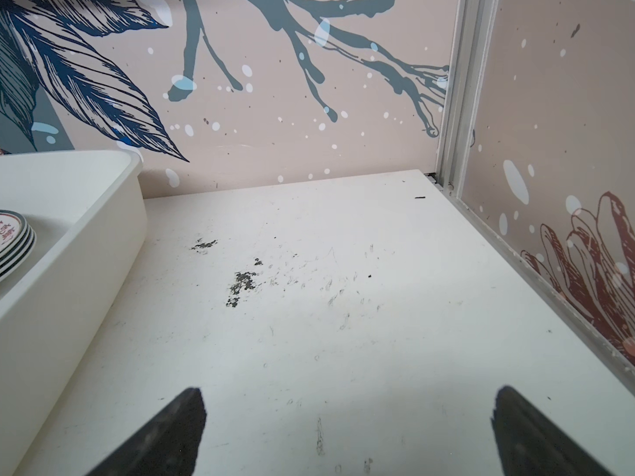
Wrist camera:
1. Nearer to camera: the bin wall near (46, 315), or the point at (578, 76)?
The bin wall near (46, 315)
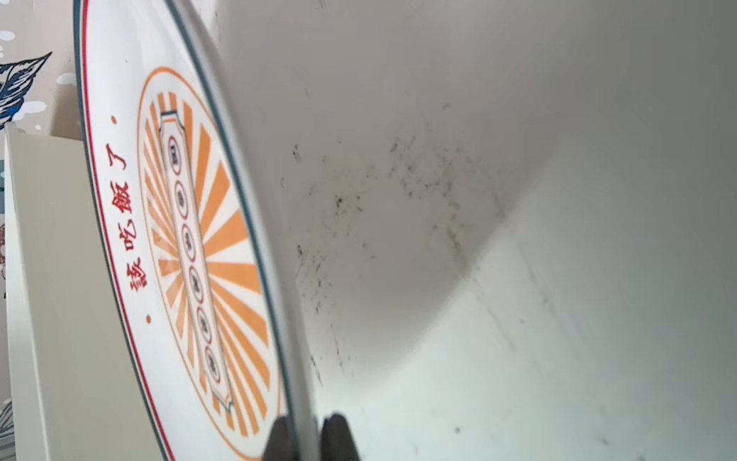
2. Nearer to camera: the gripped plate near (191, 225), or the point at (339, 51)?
The gripped plate near (191, 225)
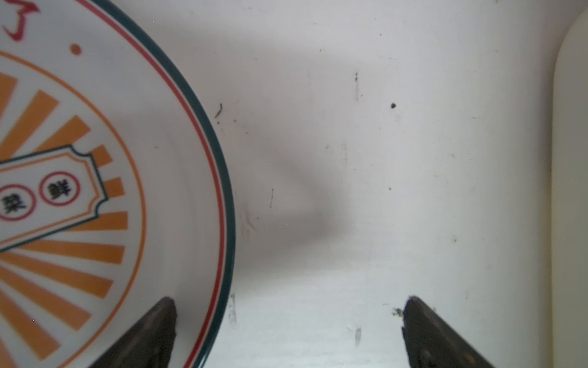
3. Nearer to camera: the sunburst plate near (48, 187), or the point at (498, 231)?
The sunburst plate near (48, 187)
